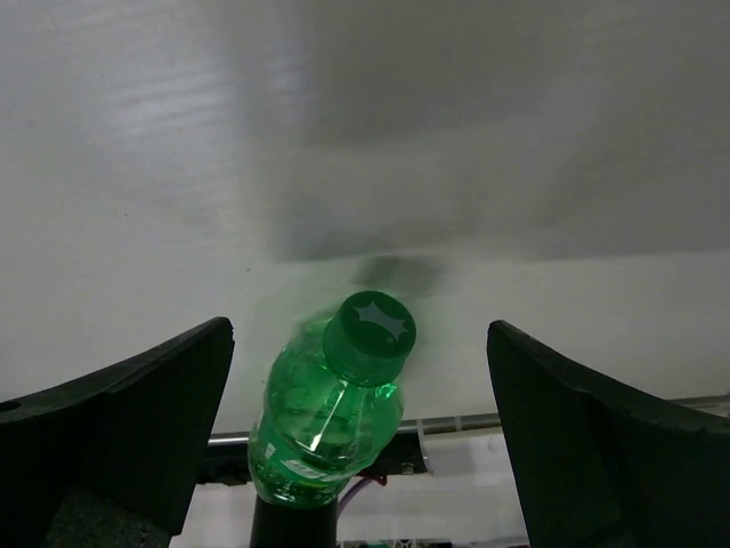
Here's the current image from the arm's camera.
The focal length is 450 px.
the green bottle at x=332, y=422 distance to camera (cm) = 17.8
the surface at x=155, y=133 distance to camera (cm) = 12.8
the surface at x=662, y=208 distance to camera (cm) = 15.3
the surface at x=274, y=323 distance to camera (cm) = 20.8
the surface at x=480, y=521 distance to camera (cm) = 58.2
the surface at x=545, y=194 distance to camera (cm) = 14.8
